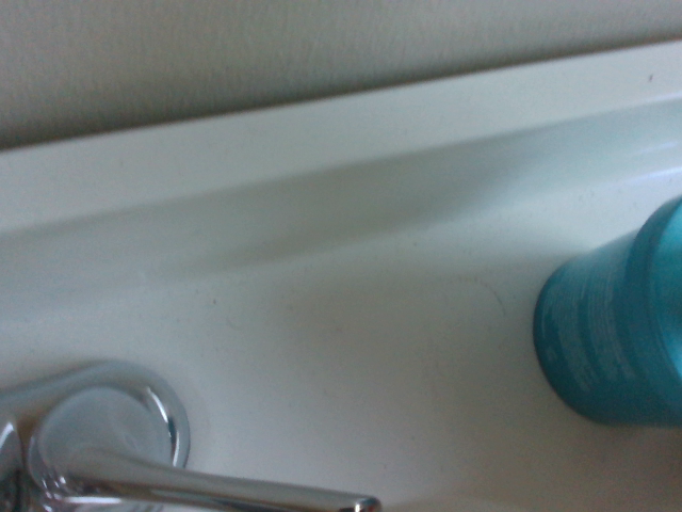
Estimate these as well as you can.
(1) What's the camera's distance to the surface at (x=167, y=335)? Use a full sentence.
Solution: In camera coordinates, the surface at (x=167, y=335) has a depth of 22.8 centimeters.
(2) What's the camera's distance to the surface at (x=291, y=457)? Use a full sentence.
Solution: In camera coordinates, the surface at (x=291, y=457) has a depth of 22.6 centimeters.
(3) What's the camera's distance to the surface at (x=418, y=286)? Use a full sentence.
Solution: In camera coordinates, the surface at (x=418, y=286) has a depth of 25.3 centimeters.
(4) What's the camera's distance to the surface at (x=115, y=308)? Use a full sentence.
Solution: In camera coordinates, the surface at (x=115, y=308) has a depth of 22.7 centimeters.
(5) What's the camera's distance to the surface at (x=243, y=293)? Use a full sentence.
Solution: In camera coordinates, the surface at (x=243, y=293) has a depth of 23.8 centimeters.
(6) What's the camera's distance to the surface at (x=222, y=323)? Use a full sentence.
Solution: In camera coordinates, the surface at (x=222, y=323) has a depth of 23.3 centimeters.
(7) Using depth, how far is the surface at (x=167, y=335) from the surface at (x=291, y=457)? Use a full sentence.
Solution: A straight line from the surface at (x=167, y=335) to the surface at (x=291, y=457) would be 6.1 centimeters long.
